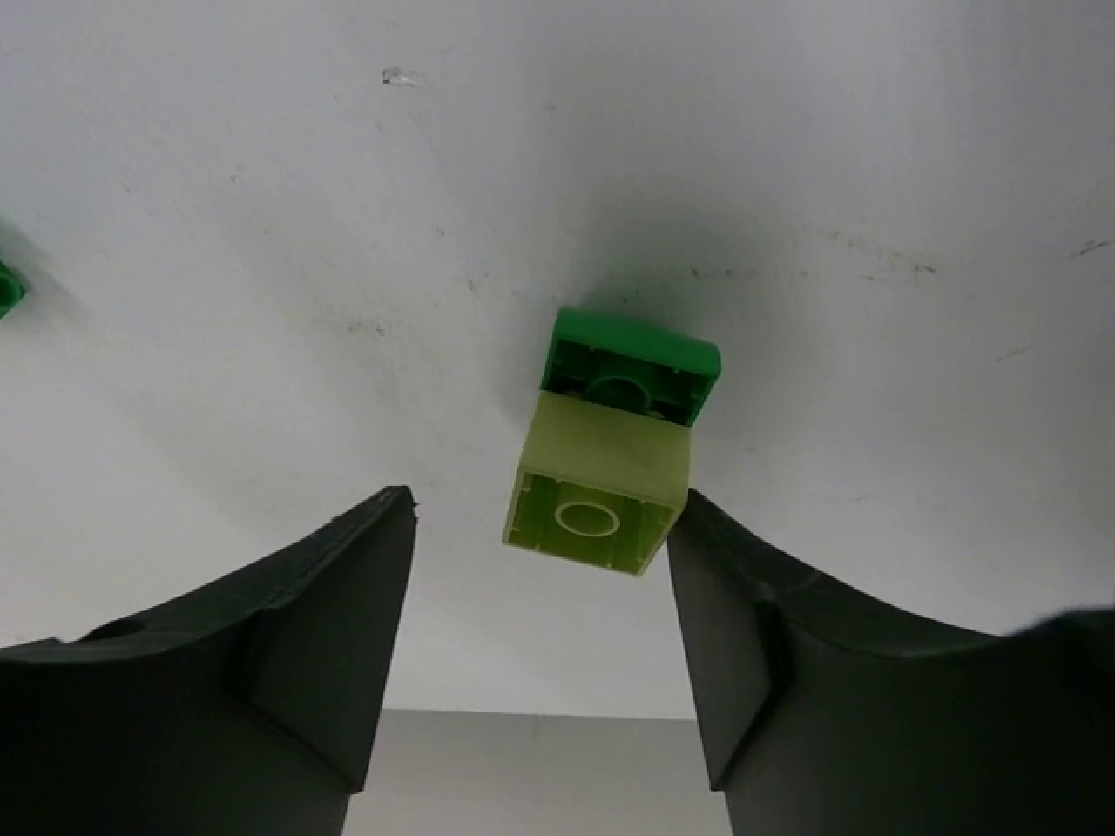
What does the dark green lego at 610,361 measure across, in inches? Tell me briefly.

Looks like 0.7 inches.

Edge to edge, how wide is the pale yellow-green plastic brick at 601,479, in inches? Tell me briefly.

About 1.2 inches.

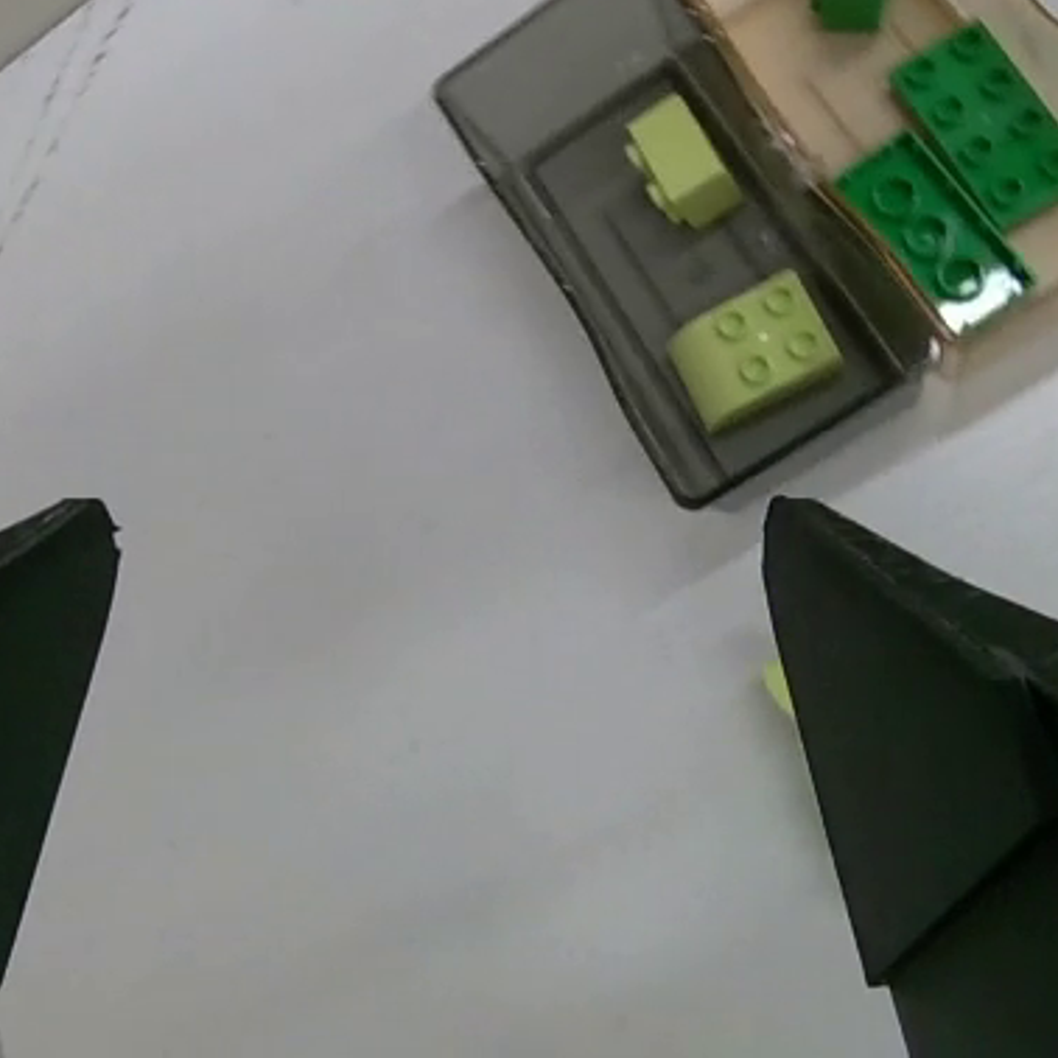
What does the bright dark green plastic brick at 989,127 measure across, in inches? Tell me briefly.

Looks like 1.3 inches.

